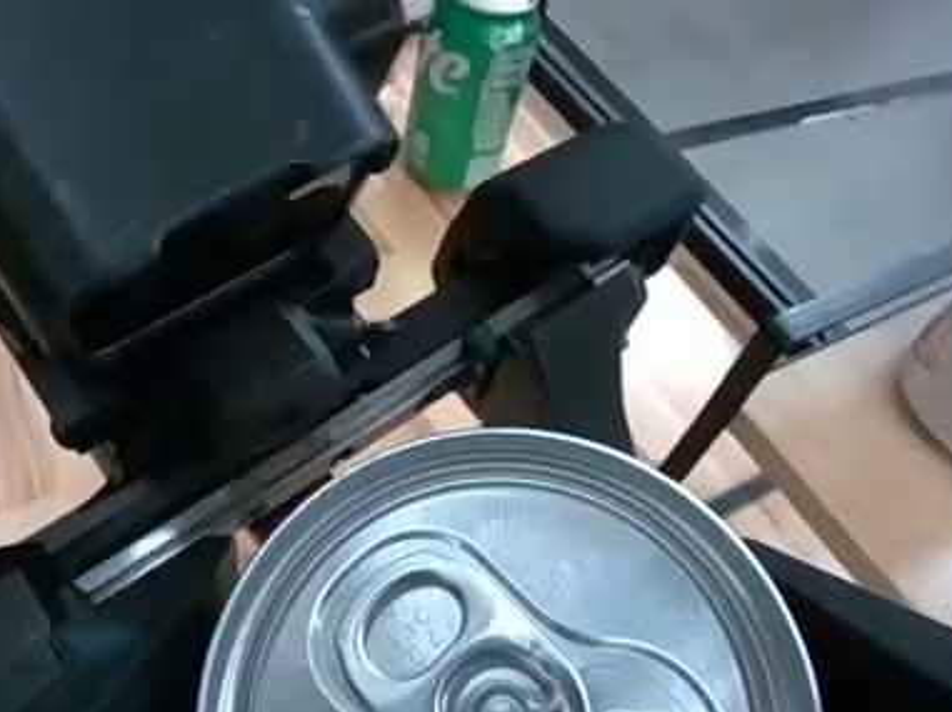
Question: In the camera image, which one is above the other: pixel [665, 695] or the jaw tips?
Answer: The jaw tips.

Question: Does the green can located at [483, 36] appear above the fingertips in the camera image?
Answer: Yes.

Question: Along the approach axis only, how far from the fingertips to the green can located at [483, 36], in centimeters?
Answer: Approx. 38.5 centimetres.

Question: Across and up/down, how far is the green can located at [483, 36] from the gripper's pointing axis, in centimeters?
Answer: 1.9 centimetres to the right, 10.6 centimetres up.

